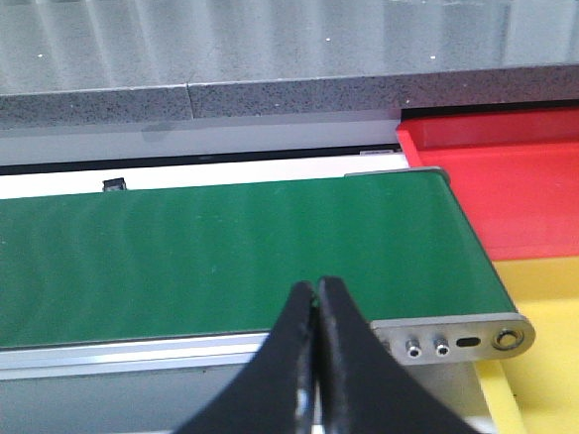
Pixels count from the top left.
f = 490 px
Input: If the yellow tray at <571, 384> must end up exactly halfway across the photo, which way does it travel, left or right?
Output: Left.
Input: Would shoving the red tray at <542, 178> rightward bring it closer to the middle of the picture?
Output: No.
